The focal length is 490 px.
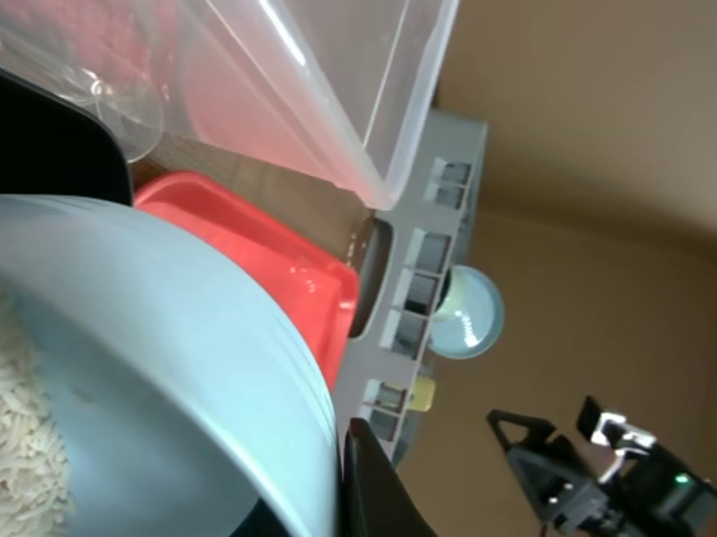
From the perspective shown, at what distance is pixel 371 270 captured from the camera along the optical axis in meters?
0.588

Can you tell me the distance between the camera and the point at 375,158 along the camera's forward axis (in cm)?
14.8

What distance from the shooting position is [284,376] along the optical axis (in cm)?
7.3

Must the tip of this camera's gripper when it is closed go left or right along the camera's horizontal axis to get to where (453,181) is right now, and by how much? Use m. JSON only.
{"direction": "right", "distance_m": 0.118}

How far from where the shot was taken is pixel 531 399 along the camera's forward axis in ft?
3.466

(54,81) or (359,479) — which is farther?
(54,81)

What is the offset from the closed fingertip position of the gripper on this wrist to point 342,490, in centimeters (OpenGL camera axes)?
(0.2, 0.0, 2.2)

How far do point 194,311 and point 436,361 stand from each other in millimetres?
1069

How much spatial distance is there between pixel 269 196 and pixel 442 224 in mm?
310

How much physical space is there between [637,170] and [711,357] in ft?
1.578

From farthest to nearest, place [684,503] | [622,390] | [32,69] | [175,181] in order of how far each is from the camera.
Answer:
1. [622,390]
2. [684,503]
3. [175,181]
4. [32,69]

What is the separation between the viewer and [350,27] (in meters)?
0.163

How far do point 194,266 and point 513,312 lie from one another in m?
1.079

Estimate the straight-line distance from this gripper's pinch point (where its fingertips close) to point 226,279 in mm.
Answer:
40

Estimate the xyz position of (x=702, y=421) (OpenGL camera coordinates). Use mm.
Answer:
(696, -310, -997)

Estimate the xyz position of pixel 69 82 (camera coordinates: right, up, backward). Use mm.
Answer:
(-90, 58, -147)

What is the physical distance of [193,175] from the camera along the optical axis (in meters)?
0.198

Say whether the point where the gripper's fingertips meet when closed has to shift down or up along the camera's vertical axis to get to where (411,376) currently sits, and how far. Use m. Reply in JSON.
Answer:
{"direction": "down", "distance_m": 0.088}

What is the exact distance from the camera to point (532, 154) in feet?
2.702

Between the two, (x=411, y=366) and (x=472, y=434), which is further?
(x=472, y=434)

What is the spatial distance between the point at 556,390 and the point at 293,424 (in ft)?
3.628

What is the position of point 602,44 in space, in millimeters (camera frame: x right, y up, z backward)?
(276, 255, -557)

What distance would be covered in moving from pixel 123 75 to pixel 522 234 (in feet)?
3.391

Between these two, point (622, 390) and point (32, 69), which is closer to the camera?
point (32, 69)

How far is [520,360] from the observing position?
107.4 cm

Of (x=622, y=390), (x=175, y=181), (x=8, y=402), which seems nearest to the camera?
(x=8, y=402)

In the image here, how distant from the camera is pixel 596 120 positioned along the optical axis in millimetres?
694
